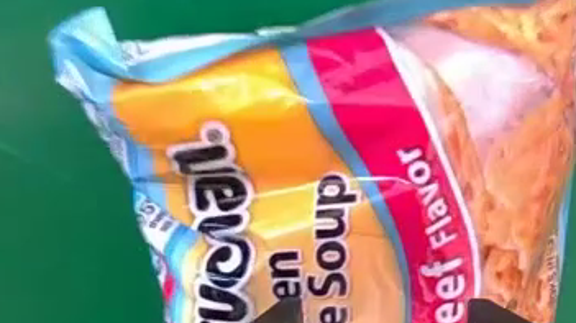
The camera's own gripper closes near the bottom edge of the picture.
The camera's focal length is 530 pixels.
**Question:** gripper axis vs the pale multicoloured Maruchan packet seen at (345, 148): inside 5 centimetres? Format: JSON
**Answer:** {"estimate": true}

